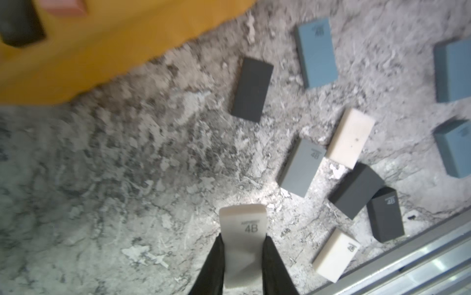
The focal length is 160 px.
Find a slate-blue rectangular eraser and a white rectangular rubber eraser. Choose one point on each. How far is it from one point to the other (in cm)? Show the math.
Slate-blue rectangular eraser: at (313, 37), depth: about 12.7 cm
White rectangular rubber eraser: at (336, 255), depth: about 15.4 cm
Offset across the image: about 17.7 cm
Depth offset = 15.4 - 12.7 = 2.7 cm
Distance = sqrt(offset across the image^2 + depth offset^2) = sqrt(17.7^2 + 2.7^2) = 17.9 cm
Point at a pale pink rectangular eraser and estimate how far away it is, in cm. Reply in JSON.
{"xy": [79, 9], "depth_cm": 11.6}
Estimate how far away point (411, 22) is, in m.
0.135
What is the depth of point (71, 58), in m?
0.125
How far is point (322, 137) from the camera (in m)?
0.147
